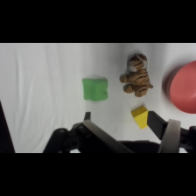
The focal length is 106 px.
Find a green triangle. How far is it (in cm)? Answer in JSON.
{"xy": [94, 88], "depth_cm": 36.8}
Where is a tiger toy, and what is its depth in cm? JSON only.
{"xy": [136, 74], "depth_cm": 33.6}
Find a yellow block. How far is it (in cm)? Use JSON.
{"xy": [140, 116], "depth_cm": 37.7}
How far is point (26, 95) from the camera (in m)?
0.444
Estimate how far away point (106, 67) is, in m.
0.392
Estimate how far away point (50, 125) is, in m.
0.473
